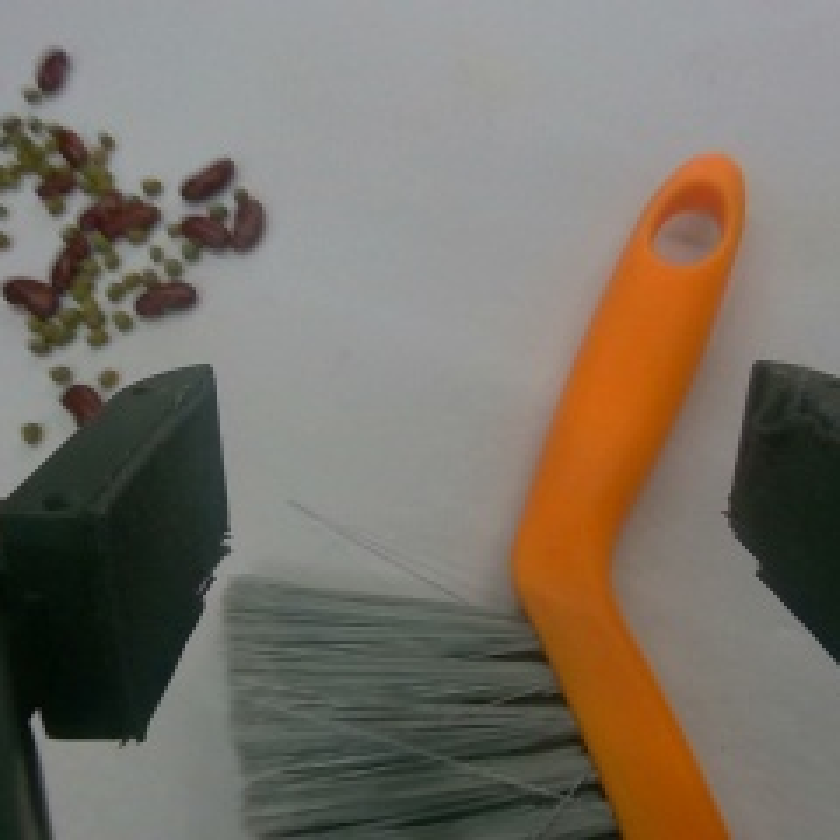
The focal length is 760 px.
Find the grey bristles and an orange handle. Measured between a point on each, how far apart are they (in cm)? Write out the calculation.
Grey bristles: pixel (404, 719), depth ≈ 14.9 cm
Orange handle: pixel (621, 435), depth ≈ 15.4 cm
Difference in the image plane ≈ 7.1 cm
Depth difference = 15.4 − 14.9 = 0.5 cm
Total distance = √(difference in the image plane² + depth difference²) = √(7.1² + 0.5²) = 7.1 cm
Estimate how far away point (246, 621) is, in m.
0.16
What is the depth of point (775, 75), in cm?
20.7
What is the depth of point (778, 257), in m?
0.18
